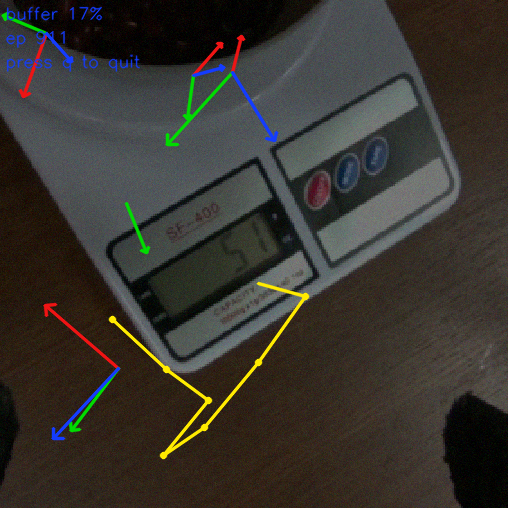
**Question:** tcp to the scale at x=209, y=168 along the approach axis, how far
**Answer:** 10.0 centimetres

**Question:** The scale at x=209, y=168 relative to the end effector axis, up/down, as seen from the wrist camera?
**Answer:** 2.5 centimetres up

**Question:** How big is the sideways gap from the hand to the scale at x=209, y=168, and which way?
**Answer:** 1.1 centimetres left

